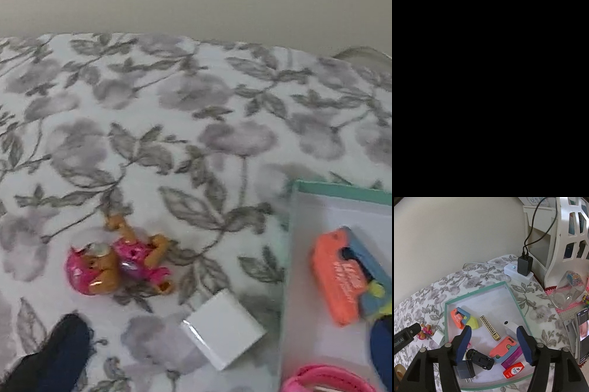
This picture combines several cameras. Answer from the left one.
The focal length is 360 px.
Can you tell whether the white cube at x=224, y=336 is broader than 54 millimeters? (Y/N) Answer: N
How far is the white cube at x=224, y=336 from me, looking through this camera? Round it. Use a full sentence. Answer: The white cube at x=224, y=336 appears at a camera distance of 23 centimeters.
